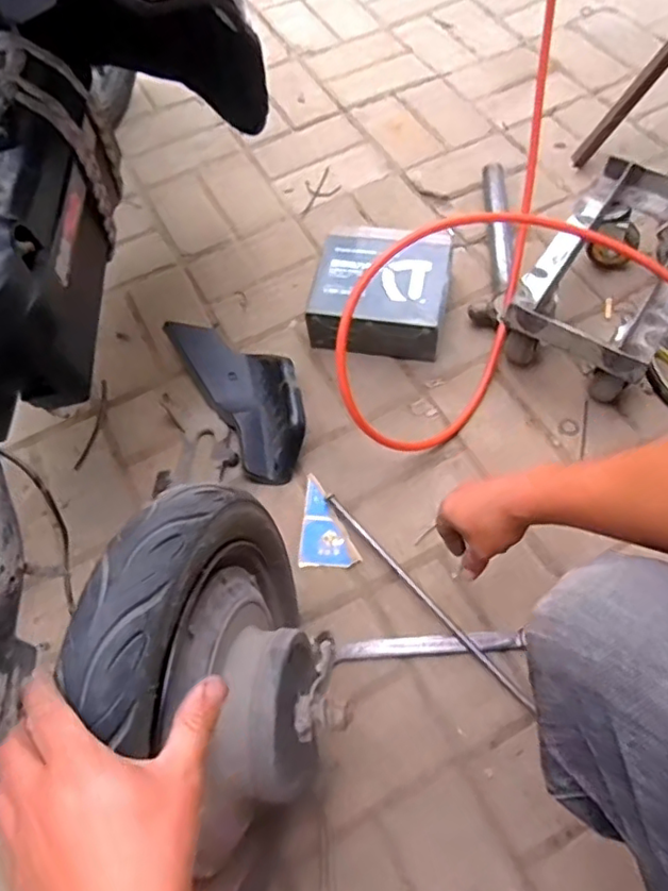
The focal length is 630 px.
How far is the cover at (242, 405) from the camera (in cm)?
84.6
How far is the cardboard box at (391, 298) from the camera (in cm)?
89.1
